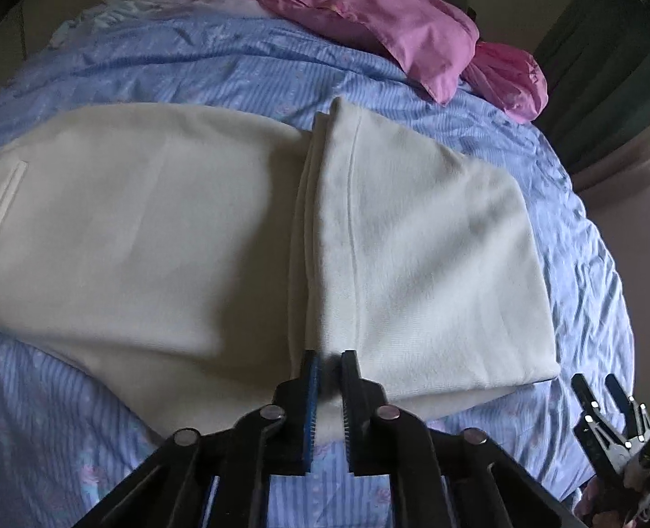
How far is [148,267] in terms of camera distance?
0.150 m

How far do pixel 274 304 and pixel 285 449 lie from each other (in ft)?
0.358

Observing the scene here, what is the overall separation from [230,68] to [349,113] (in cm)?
19.2

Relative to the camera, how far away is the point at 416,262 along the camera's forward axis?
0.184 meters

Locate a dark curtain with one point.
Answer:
[607, 69]

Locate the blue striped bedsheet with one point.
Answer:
(575,270)

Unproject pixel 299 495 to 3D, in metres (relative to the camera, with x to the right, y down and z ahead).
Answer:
(-0.017, 0.145, 0.132)

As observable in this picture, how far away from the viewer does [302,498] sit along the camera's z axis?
13.2 centimetres

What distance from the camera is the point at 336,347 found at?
5.22 inches

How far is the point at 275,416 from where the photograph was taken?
7.3 cm

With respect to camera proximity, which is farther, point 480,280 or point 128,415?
point 480,280

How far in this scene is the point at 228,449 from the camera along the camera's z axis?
0.058 metres

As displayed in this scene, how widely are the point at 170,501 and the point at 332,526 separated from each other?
154 mm

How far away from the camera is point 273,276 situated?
0.176m

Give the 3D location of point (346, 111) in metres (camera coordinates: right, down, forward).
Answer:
(0.018, -0.131, 0.214)

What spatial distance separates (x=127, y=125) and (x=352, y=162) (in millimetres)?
195

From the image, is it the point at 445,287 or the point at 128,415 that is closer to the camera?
the point at 128,415

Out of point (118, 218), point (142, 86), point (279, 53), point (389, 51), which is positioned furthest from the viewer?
point (389, 51)

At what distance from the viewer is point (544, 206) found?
381 mm
